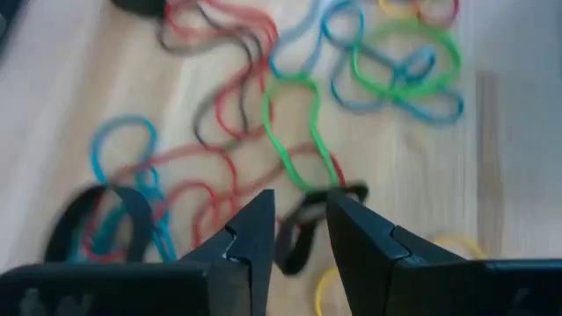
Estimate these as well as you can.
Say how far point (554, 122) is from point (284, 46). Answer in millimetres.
154
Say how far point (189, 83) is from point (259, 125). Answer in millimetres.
55
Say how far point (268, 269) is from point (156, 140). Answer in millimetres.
120
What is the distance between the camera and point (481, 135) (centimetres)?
15.1
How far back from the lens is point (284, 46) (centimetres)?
18.0
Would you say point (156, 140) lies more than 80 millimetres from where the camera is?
Yes
